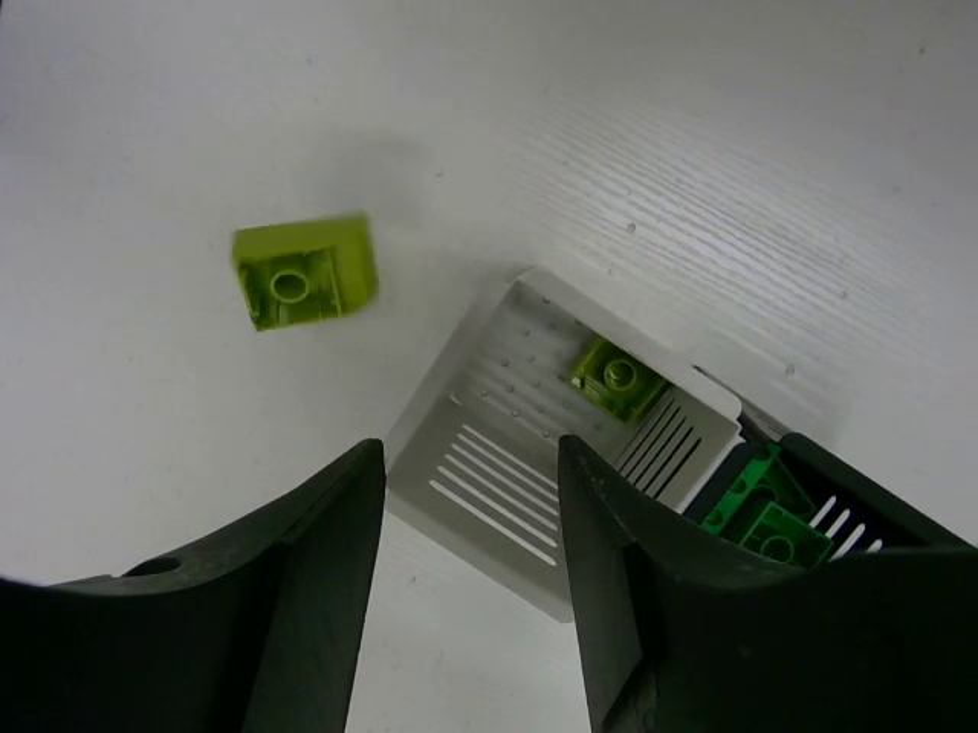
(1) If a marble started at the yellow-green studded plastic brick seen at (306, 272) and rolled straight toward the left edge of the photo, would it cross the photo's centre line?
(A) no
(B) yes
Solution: A
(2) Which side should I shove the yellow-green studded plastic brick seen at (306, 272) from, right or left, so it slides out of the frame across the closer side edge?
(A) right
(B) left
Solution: A
